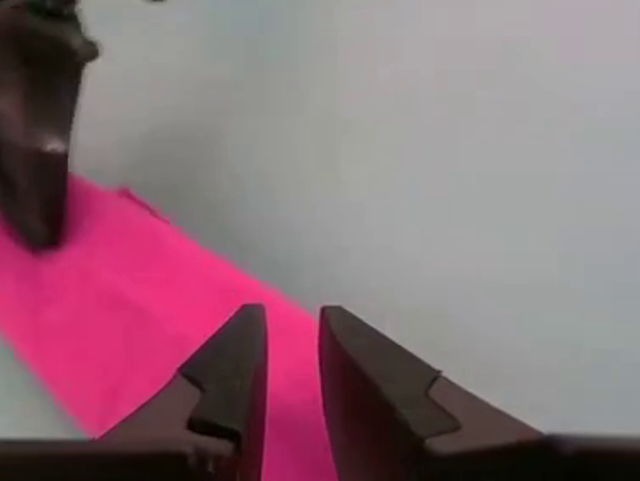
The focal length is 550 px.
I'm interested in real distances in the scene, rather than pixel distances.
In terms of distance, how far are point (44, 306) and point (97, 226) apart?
3.6 cm

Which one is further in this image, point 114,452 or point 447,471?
point 447,471

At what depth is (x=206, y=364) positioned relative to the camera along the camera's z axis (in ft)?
0.25

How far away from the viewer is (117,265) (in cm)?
19.4

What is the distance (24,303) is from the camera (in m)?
0.20

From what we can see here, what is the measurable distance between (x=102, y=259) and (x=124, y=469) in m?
0.18

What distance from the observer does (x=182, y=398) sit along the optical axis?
0.217ft

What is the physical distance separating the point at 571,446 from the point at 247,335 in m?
0.06

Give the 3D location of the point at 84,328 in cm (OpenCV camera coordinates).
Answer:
(-8.4, 3.2, 18.5)

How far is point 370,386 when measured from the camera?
0.07 metres

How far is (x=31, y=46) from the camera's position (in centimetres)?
17.8

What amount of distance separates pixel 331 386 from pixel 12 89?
161 mm

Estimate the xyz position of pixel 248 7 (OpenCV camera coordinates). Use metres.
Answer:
(-0.046, -0.148, 0.344)

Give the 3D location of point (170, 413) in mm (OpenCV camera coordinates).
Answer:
(-17, 20, 62)

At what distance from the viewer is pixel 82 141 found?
293mm

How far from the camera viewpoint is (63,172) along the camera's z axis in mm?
199

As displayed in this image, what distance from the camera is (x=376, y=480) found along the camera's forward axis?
0.07 m

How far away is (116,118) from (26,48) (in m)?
0.12

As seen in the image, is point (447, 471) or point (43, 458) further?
point (447, 471)

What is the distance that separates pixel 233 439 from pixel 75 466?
0.03 m
